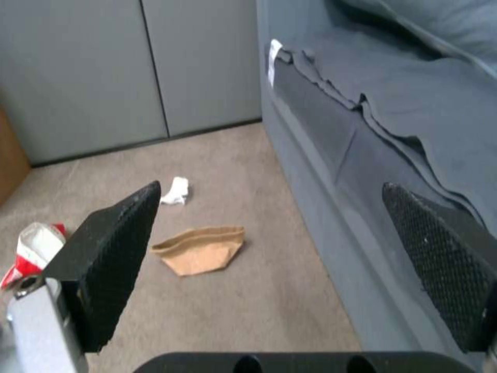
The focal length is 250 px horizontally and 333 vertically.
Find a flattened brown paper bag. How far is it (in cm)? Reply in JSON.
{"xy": [199, 255], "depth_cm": 60.1}
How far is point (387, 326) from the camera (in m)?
0.359
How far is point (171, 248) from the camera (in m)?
0.597
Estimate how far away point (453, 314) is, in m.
0.081
